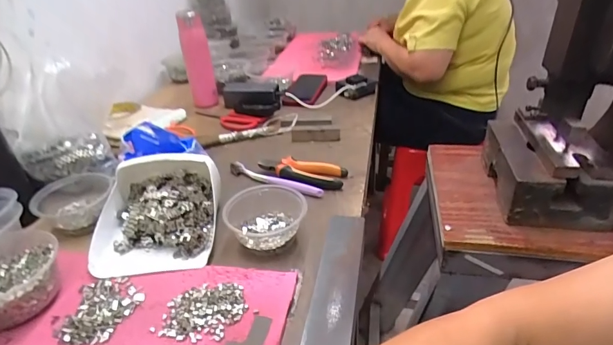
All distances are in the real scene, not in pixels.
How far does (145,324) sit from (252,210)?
0.20 m

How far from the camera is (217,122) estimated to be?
34.25 inches

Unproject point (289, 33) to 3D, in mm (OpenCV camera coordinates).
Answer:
(-66, -537, 1497)

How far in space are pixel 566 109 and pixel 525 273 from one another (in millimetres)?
240

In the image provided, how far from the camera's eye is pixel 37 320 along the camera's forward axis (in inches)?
16.55

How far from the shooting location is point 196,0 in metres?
1.23

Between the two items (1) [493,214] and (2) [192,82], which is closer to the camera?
(1) [493,214]

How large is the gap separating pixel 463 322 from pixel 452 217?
0.31 meters

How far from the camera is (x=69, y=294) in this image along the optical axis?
45.1 centimetres

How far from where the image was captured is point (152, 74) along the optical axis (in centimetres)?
105.9

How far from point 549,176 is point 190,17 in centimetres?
73.2

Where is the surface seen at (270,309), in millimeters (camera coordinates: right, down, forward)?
(-39, 147, 418)

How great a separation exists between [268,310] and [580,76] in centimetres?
49.0

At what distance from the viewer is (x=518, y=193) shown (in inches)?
21.65

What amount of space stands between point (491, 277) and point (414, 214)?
275 mm

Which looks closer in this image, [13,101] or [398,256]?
[13,101]

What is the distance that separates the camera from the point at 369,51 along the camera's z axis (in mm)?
1317

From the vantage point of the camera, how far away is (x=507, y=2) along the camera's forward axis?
1037 mm

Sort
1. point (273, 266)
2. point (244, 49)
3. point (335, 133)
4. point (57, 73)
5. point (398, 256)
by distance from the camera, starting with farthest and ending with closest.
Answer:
1. point (244, 49)
2. point (398, 256)
3. point (335, 133)
4. point (57, 73)
5. point (273, 266)

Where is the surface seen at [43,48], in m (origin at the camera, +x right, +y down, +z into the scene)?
(-0.512, -0.241, 0.757)

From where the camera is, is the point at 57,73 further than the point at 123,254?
Yes

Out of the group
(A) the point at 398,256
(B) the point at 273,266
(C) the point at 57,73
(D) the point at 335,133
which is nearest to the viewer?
(B) the point at 273,266

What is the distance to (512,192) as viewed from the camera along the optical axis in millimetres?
562
